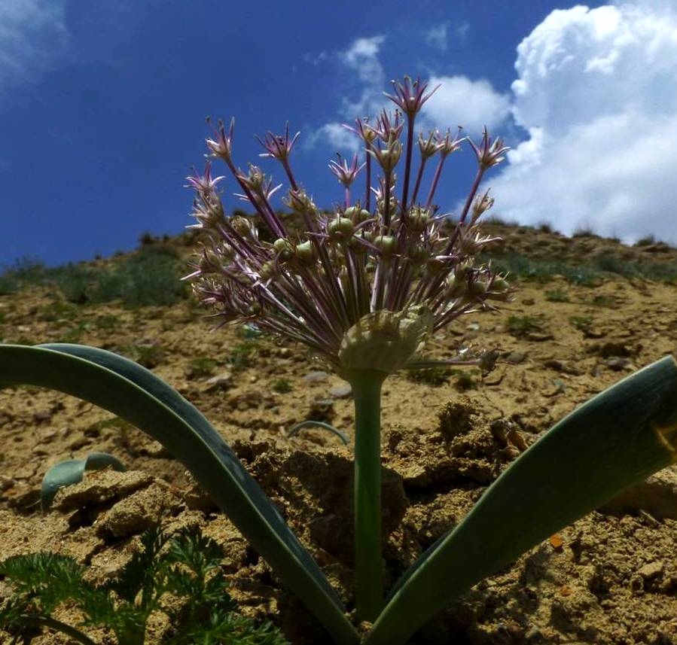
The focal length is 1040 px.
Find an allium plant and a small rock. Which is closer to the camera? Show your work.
Allium plant: pixel (353, 277), depth ~ 33.0 cm
Small rock: pixel (100, 488), depth ~ 39.8 cm
Comparison: 33.0 < 39.8
Closer: allium plant
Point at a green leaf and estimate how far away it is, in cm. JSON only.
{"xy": [73, 474], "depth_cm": 41.3}
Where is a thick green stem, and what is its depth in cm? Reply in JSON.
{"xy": [367, 494], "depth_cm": 32.0}
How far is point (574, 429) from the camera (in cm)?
27.2
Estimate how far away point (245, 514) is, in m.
0.29
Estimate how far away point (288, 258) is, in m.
0.33
